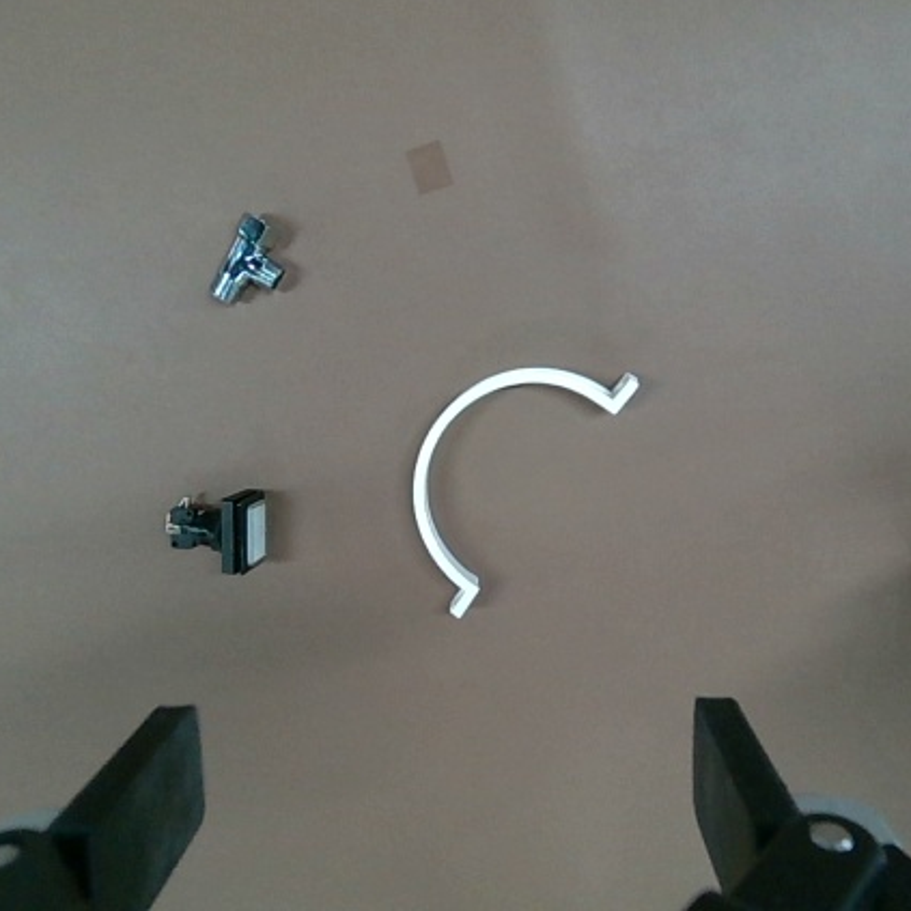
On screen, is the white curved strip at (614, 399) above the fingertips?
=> Yes.
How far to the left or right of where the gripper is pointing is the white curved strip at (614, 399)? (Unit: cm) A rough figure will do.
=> Measured sideways from the fingers, the position of the white curved strip at (614, 399) is 8 centimetres right.
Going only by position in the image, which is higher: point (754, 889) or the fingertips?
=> In the image, the fingertips appear higher than point (754, 889).
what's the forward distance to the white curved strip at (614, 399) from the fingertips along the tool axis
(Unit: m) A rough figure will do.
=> The forward offset of the white curved strip at (614, 399) from the gripper's fingertips along the tool axis is 0.38 metres.
